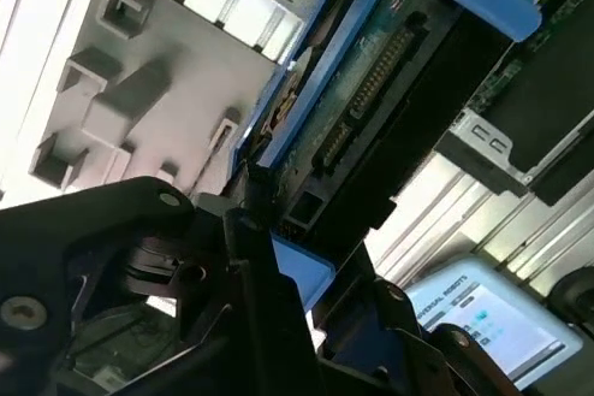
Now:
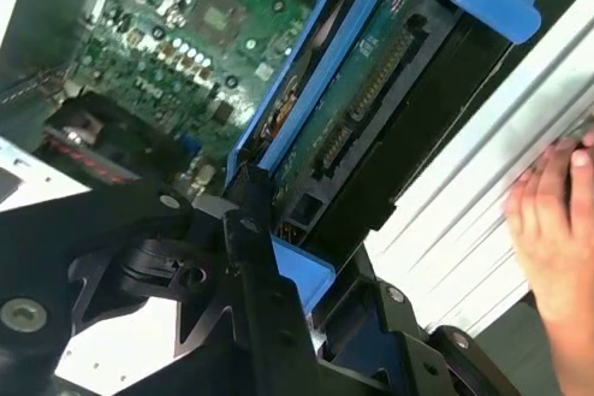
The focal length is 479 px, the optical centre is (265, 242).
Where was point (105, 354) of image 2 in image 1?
hidden
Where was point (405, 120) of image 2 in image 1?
moved
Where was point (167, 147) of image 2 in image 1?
hidden
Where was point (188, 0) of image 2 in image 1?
out of view
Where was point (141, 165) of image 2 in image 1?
hidden
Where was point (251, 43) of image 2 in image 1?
out of view
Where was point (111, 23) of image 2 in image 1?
out of view
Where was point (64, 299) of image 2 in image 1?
on the gripper
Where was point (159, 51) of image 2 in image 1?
out of view
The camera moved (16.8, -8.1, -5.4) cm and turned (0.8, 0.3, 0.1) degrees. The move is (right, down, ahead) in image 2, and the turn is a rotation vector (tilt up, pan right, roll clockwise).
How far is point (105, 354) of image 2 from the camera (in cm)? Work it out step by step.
Same point in image 1: hidden, so can't triangulate
Depth: about 63.6 cm
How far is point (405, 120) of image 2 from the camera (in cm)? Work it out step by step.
Same point in image 1: it moved, so can't triangulate
Depth: about 11.3 cm
